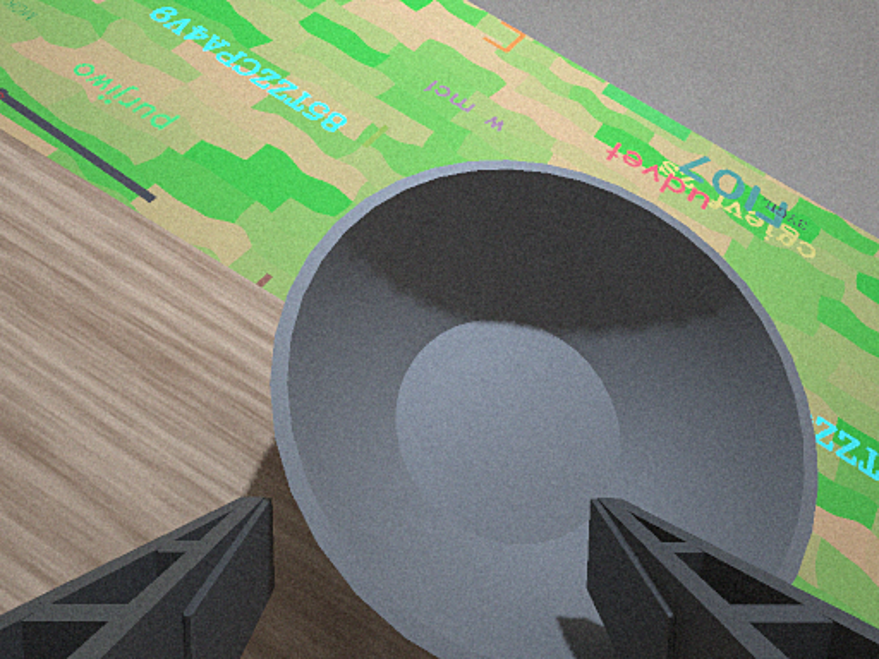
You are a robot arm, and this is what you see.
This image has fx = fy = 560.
[request] How far am I from the bowl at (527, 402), measured at the fingertips (cm)?
[reply] About 5.4 cm
[request] How far forward along the tool axis does the spot at (232, 464) sit relative to the gripper's fingertips (cm)?
[reply] About 2.9 cm
[request] Please estimate the fingertips' distance from the spot at (45, 290). (Unit: cm)
[reply] About 11.6 cm
[request] Which way is the spot at (222, 211) from the hand, and how far along each of the hand's axes (cm)?
[reply] Left by 6.1 cm, up by 6.6 cm, forward by 7.0 cm
[request] Tell me whether the spot at (232, 464) is above or below the gripper axis in the wrist view, and how far. (Unit: cm)
[reply] Up by 0.4 cm
